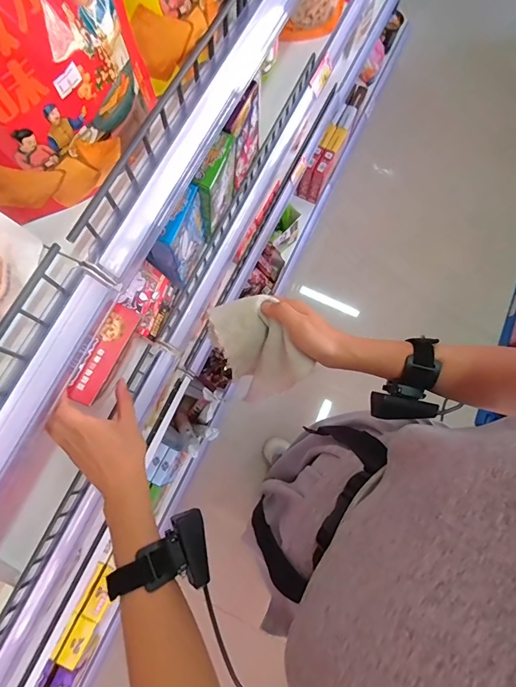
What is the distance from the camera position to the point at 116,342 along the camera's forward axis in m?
0.384

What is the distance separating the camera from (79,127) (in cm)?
27.1

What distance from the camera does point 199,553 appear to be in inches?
15.10

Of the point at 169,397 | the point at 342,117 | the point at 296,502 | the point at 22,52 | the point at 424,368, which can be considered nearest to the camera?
the point at 22,52

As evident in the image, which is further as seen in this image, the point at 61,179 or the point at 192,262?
the point at 192,262

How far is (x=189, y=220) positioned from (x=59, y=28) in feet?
0.889

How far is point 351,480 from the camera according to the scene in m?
0.393

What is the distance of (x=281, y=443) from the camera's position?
128.9 centimetres

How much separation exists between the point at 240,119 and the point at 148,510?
0.508 metres

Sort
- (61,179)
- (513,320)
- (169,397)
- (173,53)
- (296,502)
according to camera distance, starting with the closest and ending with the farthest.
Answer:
1. (61,179)
2. (173,53)
3. (296,502)
4. (169,397)
5. (513,320)

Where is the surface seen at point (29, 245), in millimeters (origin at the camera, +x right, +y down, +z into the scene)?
(-183, -79, 298)

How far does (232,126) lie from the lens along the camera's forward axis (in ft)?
1.668

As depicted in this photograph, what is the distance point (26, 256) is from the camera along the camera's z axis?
297 millimetres

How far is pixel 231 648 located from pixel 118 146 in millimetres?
1341

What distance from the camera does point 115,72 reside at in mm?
277

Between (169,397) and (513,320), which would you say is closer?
(169,397)

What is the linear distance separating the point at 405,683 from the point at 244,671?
118.4cm

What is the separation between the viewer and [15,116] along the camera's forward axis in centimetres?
23.0

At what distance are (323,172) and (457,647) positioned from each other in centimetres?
129.1

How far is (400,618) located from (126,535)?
24.8 centimetres

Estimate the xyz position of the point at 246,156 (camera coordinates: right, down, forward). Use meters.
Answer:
(-0.019, -0.300, 0.599)

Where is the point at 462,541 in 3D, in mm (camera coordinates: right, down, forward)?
(119, 115, 217)

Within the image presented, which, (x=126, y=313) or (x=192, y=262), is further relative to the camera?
(x=192, y=262)
